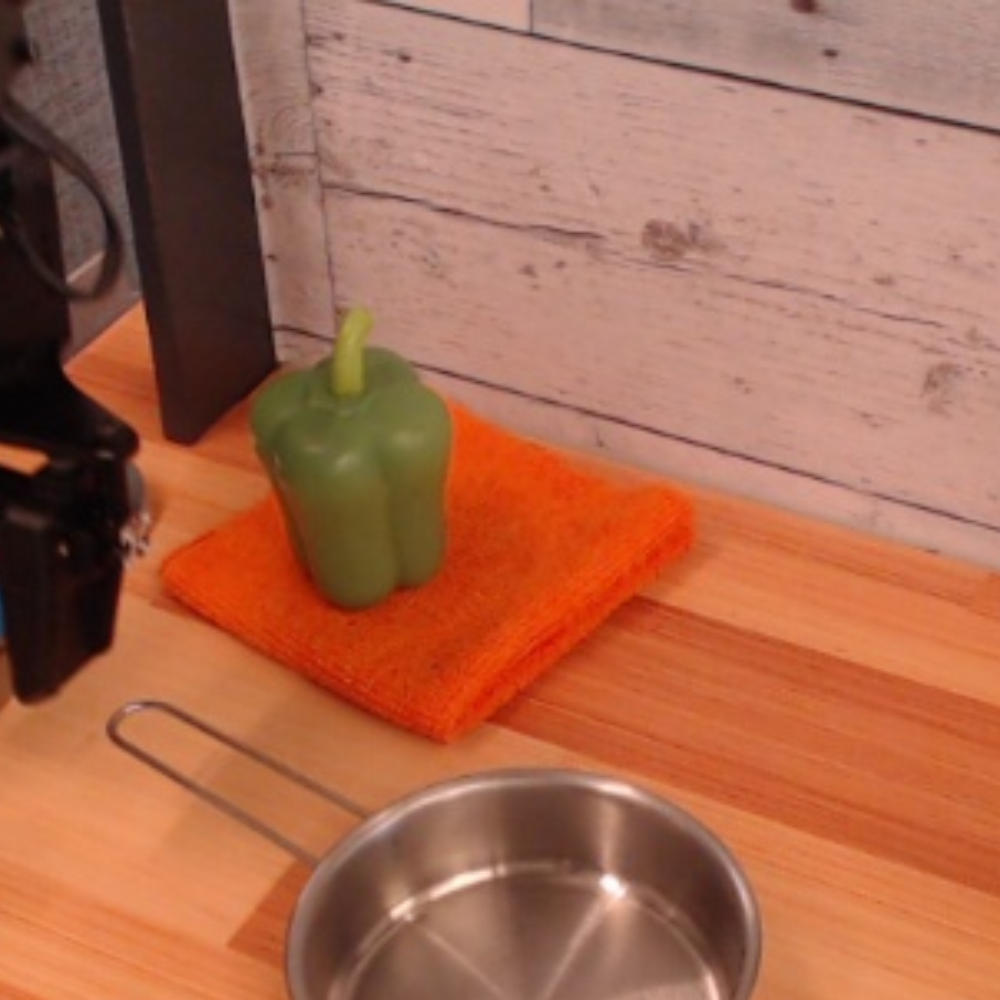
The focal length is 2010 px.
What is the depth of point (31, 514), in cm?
40.3
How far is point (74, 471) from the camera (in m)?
0.408
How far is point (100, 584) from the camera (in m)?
0.439
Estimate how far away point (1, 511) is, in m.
0.408
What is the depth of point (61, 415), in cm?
40.3
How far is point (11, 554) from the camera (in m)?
0.410
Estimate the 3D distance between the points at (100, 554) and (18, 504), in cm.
1.9
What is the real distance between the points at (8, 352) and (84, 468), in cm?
3.1
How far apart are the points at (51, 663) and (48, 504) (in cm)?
3.9
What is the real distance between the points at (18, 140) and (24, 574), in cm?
8.6
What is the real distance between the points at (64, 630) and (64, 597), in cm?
1.0
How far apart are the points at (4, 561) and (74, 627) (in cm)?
3.0
